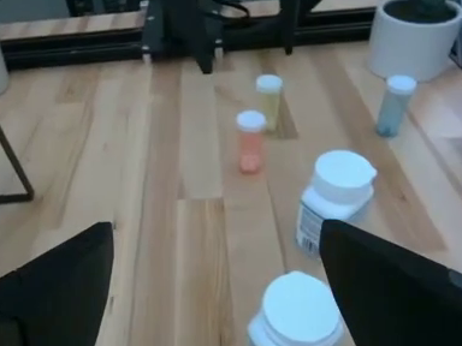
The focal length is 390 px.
Question: If the robot finishes with the white bottle at 338,192 and moves on to the small pale bottle at 250,119, is its sideways motion in the image to the left or right?
Answer: left

Question: Someone told to hand over the left one of the white bottle at 338,192 and the small pale bottle at 250,119, as seen in this photo, gives the white bottle at 338,192. Was that wrong?
Answer: yes

Question: If the image were rotated by two quarter turns, would the larger white cap at 301,311 sit on the right or left?
Answer: left

Question: Seen through the front of a slide of this image, which side holds the larger white cap at 301,311, left or right?
Answer: right

Question: Comparing closeness to the camera, which of these claims is a mistake: the larger white cap at 301,311 is nearer or the small pale bottle at 250,119 is nearer?
Answer: the small pale bottle is nearer

